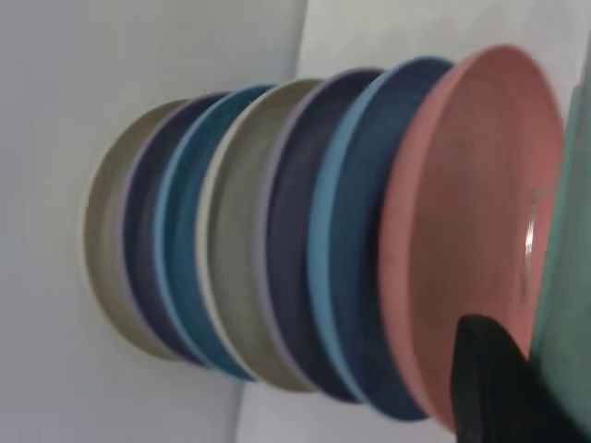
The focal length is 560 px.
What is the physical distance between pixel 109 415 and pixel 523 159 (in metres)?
0.38

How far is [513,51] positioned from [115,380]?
0.39 meters

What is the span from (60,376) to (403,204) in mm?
345

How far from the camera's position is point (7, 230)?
1.327ft

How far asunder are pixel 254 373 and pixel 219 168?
11.4 centimetres

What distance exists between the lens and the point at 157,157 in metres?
0.35

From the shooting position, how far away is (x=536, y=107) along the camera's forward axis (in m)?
0.33

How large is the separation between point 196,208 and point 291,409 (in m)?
0.25

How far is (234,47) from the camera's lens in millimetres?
529

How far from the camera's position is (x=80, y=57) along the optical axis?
432mm

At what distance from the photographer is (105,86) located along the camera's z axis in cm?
45.1

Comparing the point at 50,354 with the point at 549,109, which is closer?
the point at 549,109

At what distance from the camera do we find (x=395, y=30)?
18.62 inches

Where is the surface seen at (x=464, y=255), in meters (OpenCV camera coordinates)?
(0.083, 0.014, 0.290)

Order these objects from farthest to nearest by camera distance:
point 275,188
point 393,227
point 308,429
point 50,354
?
point 308,429 > point 50,354 > point 275,188 > point 393,227

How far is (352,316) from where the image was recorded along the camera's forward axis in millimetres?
267

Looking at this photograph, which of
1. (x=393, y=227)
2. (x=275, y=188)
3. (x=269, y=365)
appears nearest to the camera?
(x=393, y=227)

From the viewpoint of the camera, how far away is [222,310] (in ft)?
0.99

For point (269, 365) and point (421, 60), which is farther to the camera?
point (269, 365)

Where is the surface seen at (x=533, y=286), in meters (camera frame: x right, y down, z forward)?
(0.137, 0.035, 0.338)

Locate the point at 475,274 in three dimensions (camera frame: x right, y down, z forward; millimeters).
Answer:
(90, 24, 296)

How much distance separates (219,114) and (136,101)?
0.550 ft
